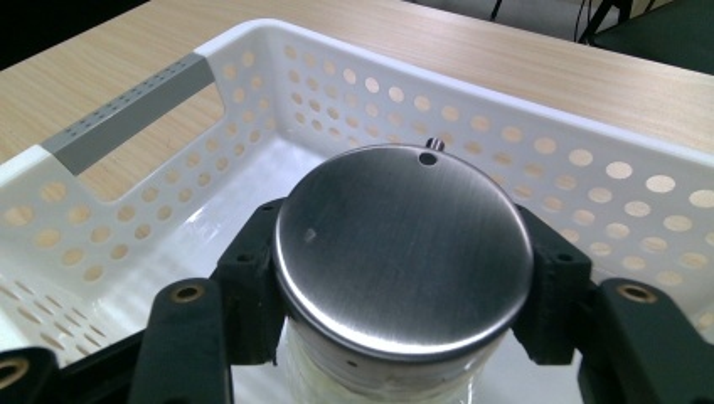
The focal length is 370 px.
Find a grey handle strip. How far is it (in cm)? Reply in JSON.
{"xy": [127, 118], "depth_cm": 16.1}
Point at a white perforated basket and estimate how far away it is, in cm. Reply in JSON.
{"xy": [588, 169], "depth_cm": 14.8}
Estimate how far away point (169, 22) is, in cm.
36.5
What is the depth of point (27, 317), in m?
0.12
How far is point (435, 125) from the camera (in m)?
0.18
